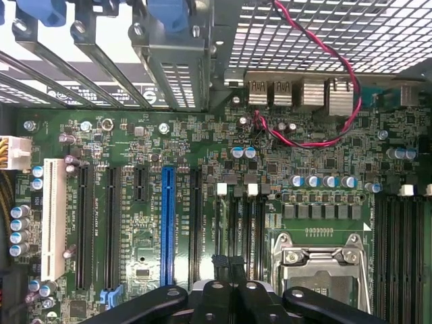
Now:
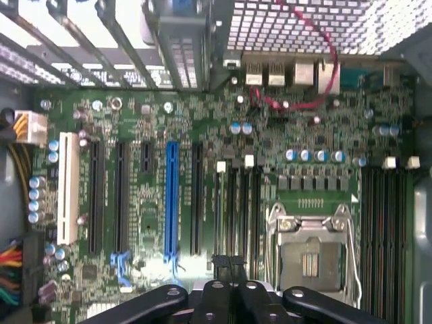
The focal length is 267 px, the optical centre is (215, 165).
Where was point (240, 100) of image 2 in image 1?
[243, 121]
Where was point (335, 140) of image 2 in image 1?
[346, 164]
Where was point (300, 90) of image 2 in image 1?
[308, 110]
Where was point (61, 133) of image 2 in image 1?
[46, 159]
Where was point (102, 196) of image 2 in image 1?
[92, 225]
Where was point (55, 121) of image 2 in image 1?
[40, 144]
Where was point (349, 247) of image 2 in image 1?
[361, 280]
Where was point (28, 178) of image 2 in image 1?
[10, 207]
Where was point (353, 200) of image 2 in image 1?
[365, 229]
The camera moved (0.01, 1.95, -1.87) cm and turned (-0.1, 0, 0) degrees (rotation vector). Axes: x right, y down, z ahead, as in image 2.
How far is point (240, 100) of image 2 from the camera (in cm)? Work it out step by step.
Same point in image 1: (243, 121)
Lens distortion: small
Corrected for the turn = (243, 121) rotated by (0.1, 0, 0) degrees = (243, 121)
Parallax in y = 121 - 100 = 21 px
Pixels from centre = 121 - 165 = -44 px
Depth = (focal length · move down - pixels from centre · move ahead) / parallax = (267 · 1.95 - (-44) · (-1.87)) / 21 = (520.65 - 82.28) / 21 = 438.37 / 21 = 20.9 cm
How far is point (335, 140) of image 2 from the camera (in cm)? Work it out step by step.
Same point in image 1: (346, 164)
Lens distortion: small
Corrected for the turn = (346, 164) rotated by (0.1, 0, 0) degrees = (346, 164)
Parallax in y = 164 - 140 = 24 px
Pixels from centre = 164 - 165 = -1 px
Depth = (focal length · move down - pixels from centre · move ahead) / parallax = (267 · 1.95 - (-1) · (-1.87)) / 24 = (520.65 - 1.87) / 24 = 518.78 / 24 = 21.6 cm
